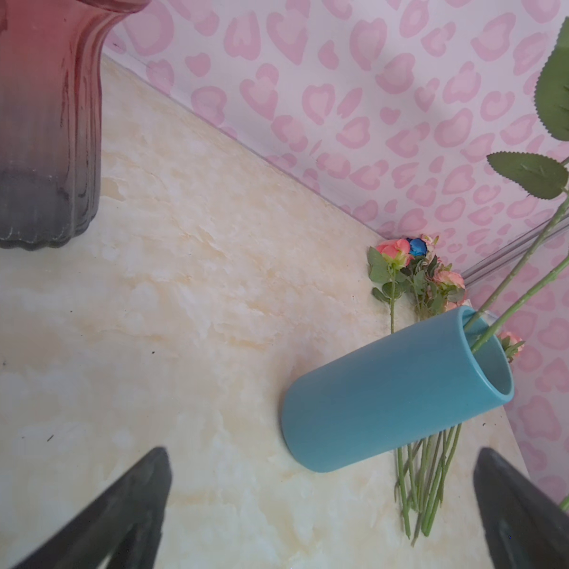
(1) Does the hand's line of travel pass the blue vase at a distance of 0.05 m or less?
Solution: no
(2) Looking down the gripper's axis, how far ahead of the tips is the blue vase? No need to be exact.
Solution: 0.12 m
